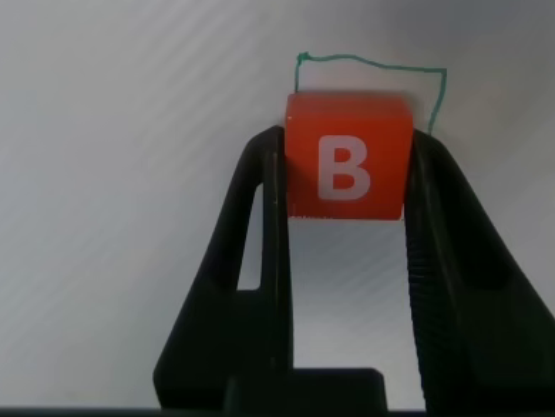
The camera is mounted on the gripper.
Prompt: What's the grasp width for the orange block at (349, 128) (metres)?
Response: 0.030

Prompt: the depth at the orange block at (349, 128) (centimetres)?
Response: 10.9

